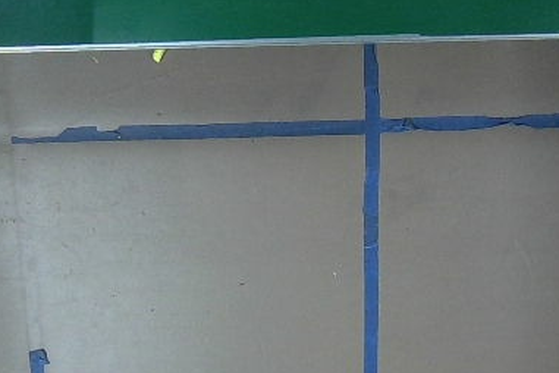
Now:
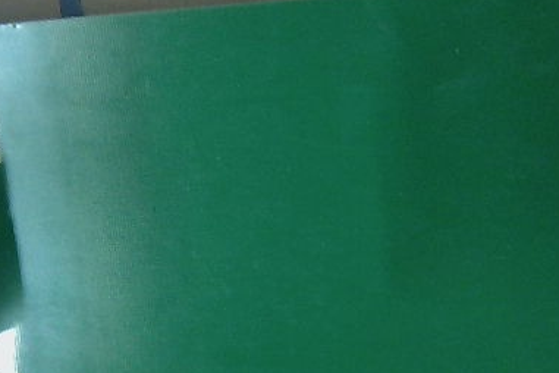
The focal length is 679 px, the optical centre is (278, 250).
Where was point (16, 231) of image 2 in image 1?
out of view
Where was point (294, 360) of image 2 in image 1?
out of view
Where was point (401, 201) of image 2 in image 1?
out of view
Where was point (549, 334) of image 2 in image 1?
out of view
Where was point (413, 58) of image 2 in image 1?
out of view
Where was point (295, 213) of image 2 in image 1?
out of view
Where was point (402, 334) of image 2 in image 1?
out of view
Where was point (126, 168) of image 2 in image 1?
out of view
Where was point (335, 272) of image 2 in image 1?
out of view
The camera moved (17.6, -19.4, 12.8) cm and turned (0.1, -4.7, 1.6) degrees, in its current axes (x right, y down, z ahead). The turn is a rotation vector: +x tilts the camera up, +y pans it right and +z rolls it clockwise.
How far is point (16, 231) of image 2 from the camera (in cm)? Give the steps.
In image 1: out of view, so can't triangulate
Estimated depth ≈ 24.5 cm
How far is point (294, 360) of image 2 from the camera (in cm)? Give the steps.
In image 1: out of view, so can't triangulate
Estimated depth ≈ 24.5 cm
